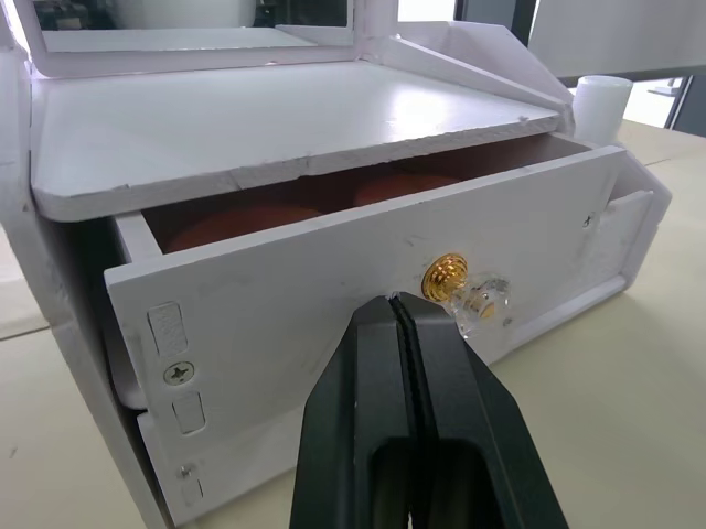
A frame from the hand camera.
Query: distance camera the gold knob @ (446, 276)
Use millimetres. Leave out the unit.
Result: 111
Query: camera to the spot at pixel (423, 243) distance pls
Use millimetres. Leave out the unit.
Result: 101
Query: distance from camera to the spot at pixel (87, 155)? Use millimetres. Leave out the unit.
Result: 97
